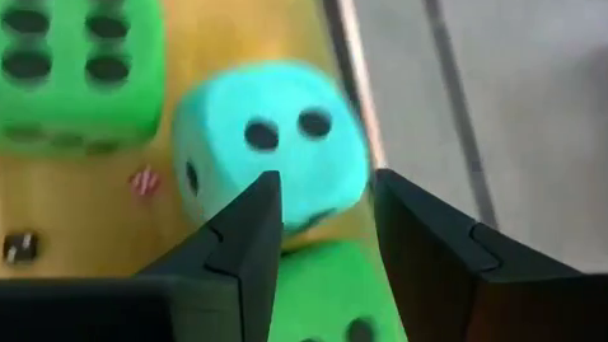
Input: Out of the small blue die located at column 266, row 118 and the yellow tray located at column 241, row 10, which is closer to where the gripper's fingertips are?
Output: The small blue die.
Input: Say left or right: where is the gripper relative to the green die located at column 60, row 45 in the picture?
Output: Right.
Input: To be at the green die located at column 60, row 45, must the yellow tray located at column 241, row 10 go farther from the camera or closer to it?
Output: Closer.
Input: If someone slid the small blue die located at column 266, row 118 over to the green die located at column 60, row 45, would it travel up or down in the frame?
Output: Up.
